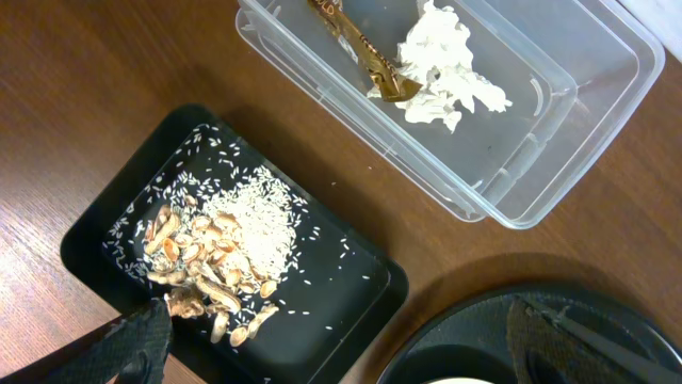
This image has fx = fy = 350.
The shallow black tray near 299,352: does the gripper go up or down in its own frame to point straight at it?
Down.
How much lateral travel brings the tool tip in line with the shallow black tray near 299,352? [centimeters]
4.2 centimeters left.
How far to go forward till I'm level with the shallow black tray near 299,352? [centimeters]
Roughly 16.8 centimeters.
